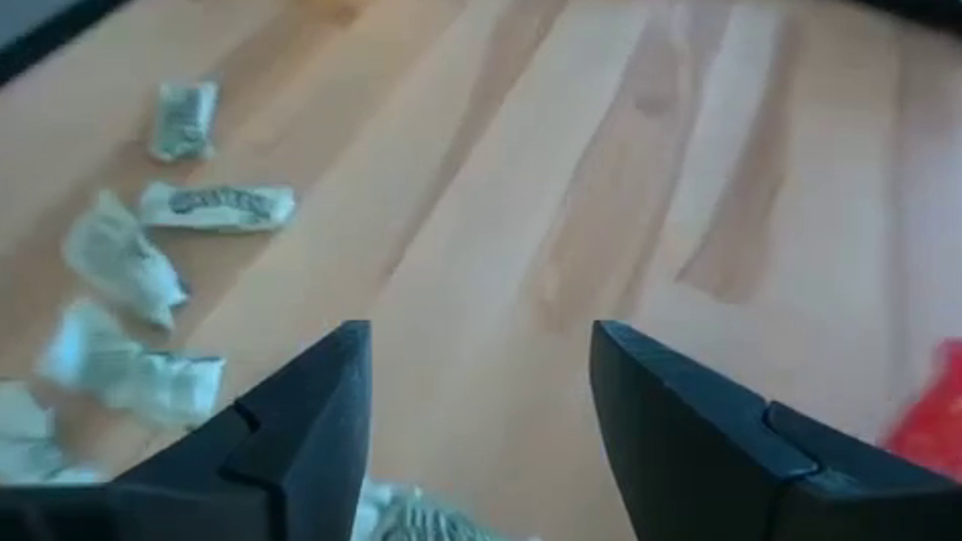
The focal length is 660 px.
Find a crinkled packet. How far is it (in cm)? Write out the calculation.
Pixel: (201, 207)
Opposite edges: (140, 205), (292, 210)
Size in pixels = sqrt((292 - 140)^2 + (210 - 205)^2) = 152 px
True size: about 5.3 cm
Depth = focal length * true size / size in pixels = 660 * 5.3 / 152 = 23.0 cm
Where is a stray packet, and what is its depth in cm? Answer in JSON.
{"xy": [116, 258], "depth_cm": 21.7}
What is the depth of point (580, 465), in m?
0.206
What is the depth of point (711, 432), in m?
0.073
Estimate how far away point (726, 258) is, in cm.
26.7
